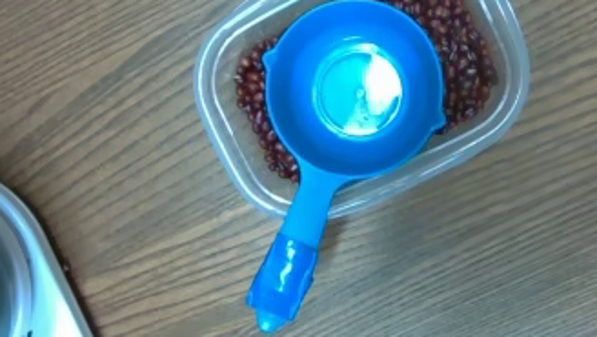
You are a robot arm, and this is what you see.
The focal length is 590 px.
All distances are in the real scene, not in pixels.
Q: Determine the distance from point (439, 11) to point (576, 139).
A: 12.0 cm.
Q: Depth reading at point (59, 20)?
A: 38.4 cm.
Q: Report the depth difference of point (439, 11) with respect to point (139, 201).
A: -8.8 cm.
